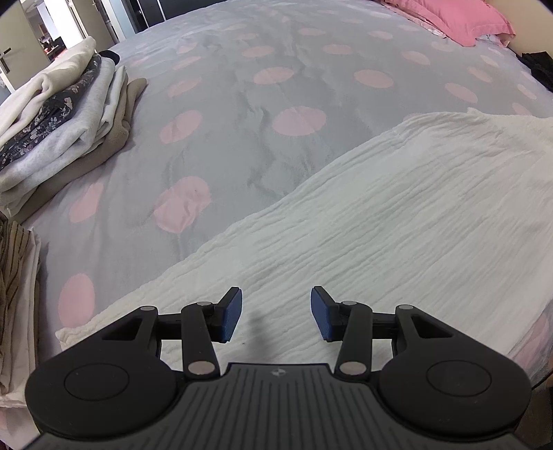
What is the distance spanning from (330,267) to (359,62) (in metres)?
0.41

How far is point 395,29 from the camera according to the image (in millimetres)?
519

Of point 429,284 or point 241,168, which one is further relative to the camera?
point 241,168

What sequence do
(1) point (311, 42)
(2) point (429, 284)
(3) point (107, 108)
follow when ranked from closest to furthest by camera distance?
(2) point (429, 284), (3) point (107, 108), (1) point (311, 42)

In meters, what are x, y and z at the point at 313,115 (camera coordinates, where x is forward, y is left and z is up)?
(0.323, -0.048, 0.154)

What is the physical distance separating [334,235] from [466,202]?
0.16m

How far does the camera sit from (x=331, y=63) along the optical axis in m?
0.40

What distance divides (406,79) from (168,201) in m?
0.43

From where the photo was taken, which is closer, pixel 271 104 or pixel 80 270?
pixel 80 270

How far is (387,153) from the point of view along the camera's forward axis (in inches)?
10.80

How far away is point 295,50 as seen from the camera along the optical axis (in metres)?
0.45

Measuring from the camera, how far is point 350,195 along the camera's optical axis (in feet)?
0.81

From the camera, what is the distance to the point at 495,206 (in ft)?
0.73

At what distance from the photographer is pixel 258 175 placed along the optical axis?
0.28 m

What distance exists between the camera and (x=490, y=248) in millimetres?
199

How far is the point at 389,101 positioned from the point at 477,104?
196mm

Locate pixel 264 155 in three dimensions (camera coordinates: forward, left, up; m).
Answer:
(0.294, 0.016, 0.086)

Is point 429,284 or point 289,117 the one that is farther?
point 289,117

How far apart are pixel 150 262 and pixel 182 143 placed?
176 millimetres

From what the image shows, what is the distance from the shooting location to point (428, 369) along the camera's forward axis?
0.05m

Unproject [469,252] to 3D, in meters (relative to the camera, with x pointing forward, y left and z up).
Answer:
(0.200, -0.187, -0.023)

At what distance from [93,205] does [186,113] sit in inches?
8.07

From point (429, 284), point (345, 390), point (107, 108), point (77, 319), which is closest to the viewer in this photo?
point (345, 390)
